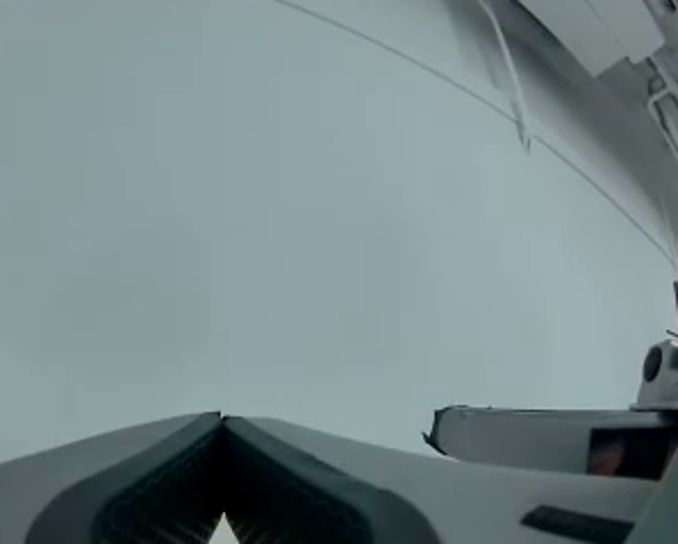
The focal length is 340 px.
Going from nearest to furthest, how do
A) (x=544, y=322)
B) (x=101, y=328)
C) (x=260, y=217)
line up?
(x=101, y=328) < (x=260, y=217) < (x=544, y=322)

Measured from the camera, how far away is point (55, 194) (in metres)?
0.408

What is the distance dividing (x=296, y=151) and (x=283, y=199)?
4.75 inches

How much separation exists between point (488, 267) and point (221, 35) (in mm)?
875

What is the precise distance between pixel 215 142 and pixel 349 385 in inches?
20.23

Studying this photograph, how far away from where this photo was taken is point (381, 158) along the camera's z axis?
0.806 m

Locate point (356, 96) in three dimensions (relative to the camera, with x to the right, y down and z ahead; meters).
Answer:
(0.060, -0.436, 0.820)

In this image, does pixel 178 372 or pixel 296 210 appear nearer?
pixel 178 372

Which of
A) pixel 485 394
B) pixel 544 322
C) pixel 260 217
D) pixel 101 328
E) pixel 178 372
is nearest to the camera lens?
pixel 101 328

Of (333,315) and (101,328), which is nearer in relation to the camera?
(101,328)

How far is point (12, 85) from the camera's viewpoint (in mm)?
381

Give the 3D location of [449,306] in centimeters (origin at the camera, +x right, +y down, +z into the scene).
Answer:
(25.1, 7.8, 80.7)

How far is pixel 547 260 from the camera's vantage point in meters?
1.120

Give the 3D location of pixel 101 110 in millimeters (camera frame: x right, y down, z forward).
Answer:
(-412, -295, 473)

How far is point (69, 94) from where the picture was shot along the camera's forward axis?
1.452 ft

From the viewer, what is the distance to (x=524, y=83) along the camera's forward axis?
1.489 meters

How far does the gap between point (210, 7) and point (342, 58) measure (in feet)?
1.213

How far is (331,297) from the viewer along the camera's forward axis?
0.642 meters

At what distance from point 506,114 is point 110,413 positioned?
4.920 feet

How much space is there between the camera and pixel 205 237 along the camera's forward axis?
21.09 inches

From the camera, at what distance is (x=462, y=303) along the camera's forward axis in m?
0.834

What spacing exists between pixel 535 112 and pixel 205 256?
5.189 feet

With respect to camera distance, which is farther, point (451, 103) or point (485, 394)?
point (451, 103)
